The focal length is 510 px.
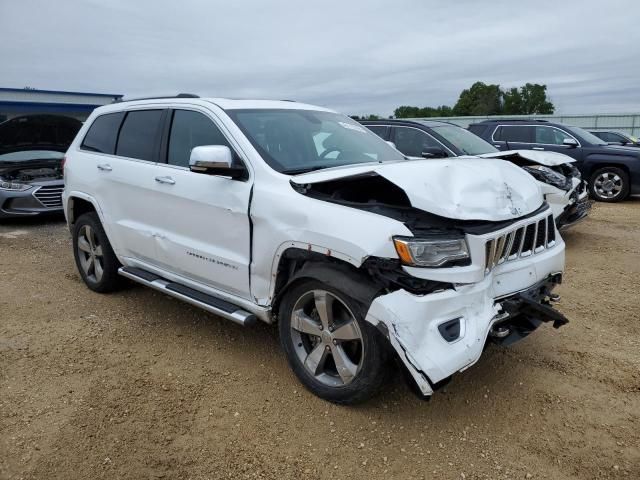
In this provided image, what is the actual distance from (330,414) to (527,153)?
5022 mm

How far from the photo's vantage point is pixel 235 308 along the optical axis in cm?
356

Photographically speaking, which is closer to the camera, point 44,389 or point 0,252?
point 44,389

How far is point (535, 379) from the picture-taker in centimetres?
346

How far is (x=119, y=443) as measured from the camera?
9.35ft

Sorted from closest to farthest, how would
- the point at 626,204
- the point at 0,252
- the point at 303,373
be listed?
the point at 303,373 → the point at 0,252 → the point at 626,204

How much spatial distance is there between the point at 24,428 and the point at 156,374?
86cm

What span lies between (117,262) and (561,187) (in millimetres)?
5245

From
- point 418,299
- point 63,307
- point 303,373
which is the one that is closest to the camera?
point 418,299

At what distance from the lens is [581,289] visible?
524 centimetres

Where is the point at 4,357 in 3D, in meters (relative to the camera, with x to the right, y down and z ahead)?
(-2.36, 0.88, 3.83)

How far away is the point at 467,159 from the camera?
3484 millimetres

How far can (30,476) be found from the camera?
2598mm

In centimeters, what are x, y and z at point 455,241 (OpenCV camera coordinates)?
(74, 1, 278)

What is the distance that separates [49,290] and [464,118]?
2763cm

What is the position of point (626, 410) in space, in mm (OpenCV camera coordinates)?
(1854, 1031, 3102)

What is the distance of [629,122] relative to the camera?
26.7m

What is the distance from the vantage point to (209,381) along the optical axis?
3504 mm

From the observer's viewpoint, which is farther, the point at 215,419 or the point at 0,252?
the point at 0,252

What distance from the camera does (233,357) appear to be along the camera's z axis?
151 inches

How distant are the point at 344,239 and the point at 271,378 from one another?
4.12ft

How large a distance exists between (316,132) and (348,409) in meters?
2.15

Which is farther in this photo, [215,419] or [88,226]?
[88,226]
